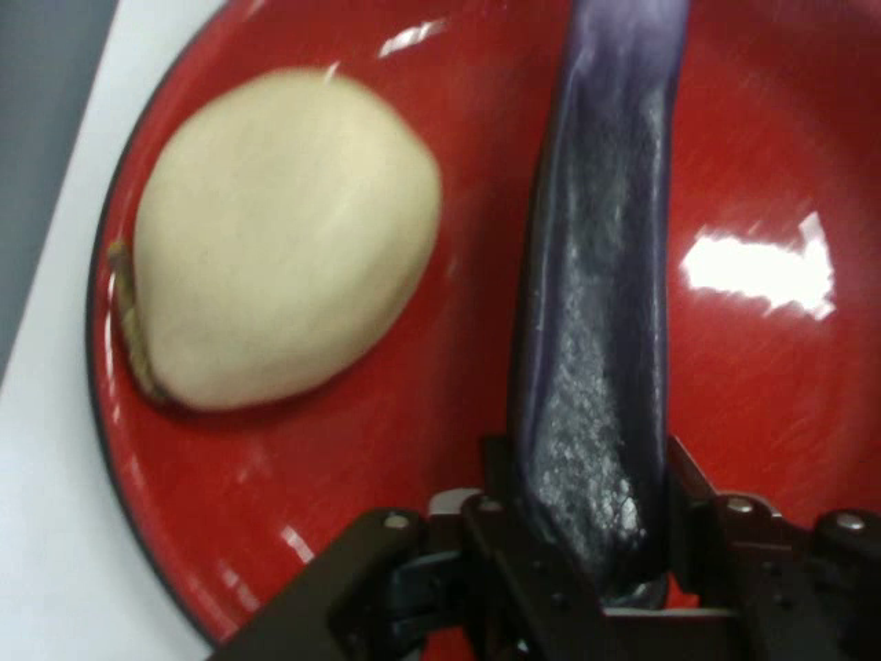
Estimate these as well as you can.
Question: What would you say the width of the pale yellow potato at pixel (x=285, y=230) is in cm?
Answer: About 7.8 centimeters

Question: How far off is the pale yellow potato at pixel (x=285, y=230) from whoever took this picture in cm?
Answer: About 19.6 centimeters

